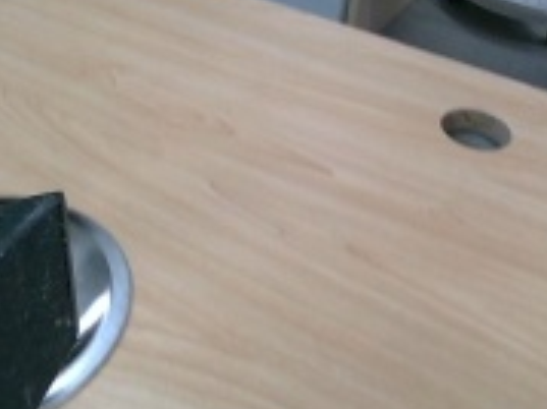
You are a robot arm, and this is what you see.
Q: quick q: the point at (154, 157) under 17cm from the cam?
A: Nope
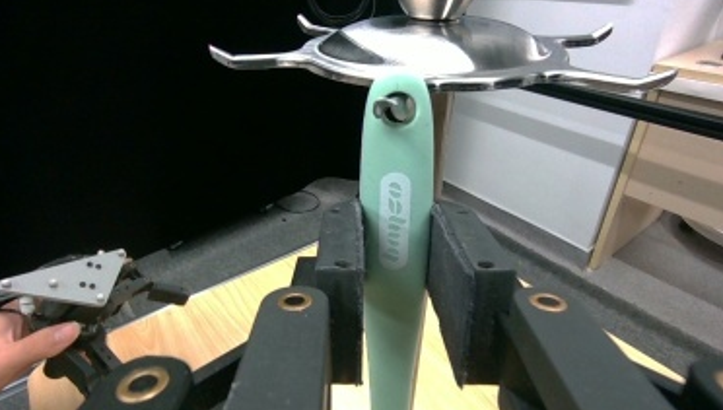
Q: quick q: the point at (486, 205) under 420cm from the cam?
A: Yep
